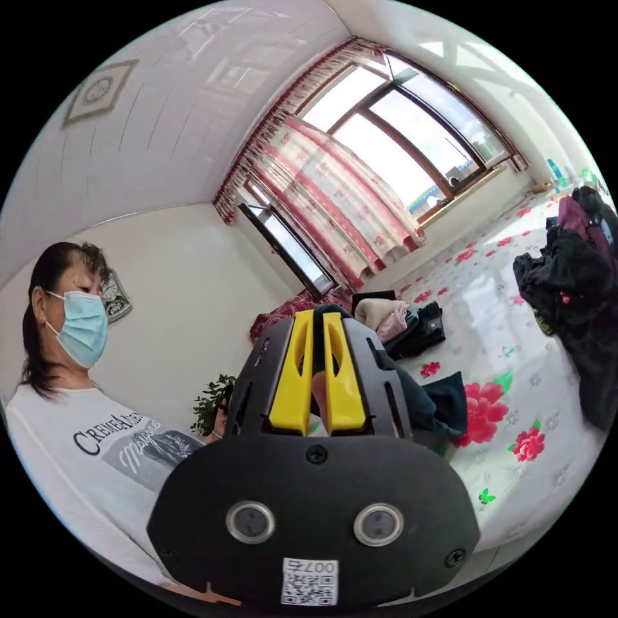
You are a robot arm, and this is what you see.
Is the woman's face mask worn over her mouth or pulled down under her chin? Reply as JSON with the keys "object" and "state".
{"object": "face mask", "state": "worn over mouth"}
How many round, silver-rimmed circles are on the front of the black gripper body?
Two circles
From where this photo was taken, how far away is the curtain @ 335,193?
1.89 metres
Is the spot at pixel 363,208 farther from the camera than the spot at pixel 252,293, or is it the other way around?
The spot at pixel 252,293
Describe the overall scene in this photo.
A black and yellow gripper is held in a bright room with pale walls and a large window hung with a red and white curtain. A dark-haired woman in a white printed top and a blue face mask stands on the left. On the right is a broad surface covered in pale fabric with red flowers, with dark clothes piled on it.
